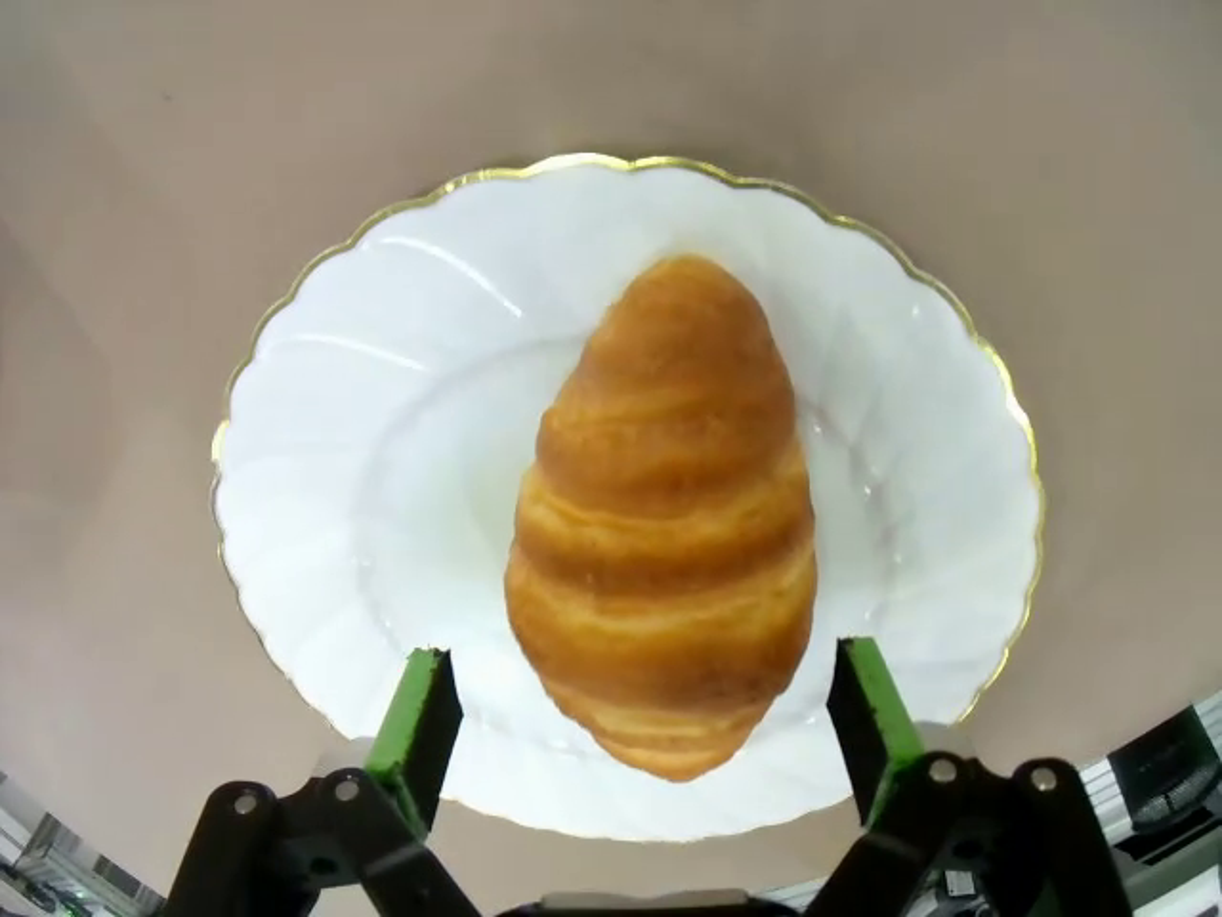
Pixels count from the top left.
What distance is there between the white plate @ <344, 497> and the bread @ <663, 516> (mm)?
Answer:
approx. 89 mm
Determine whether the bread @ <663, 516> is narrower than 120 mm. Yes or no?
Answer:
yes
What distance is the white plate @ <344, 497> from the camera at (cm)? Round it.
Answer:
approx. 17 cm
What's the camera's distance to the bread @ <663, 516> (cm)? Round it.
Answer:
approx. 12 cm
